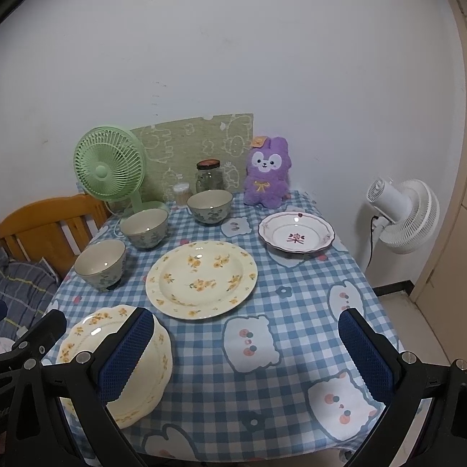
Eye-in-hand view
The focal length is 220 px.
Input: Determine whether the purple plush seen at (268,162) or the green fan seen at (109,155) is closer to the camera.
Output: green fan
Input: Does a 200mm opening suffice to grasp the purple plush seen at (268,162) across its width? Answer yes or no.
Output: Yes.
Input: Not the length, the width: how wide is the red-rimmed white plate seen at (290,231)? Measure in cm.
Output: 17.6
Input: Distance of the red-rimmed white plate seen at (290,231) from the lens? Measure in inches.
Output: 21.3
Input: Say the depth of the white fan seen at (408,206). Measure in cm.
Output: 60.6
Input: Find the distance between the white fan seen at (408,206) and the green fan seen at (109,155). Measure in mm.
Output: 910
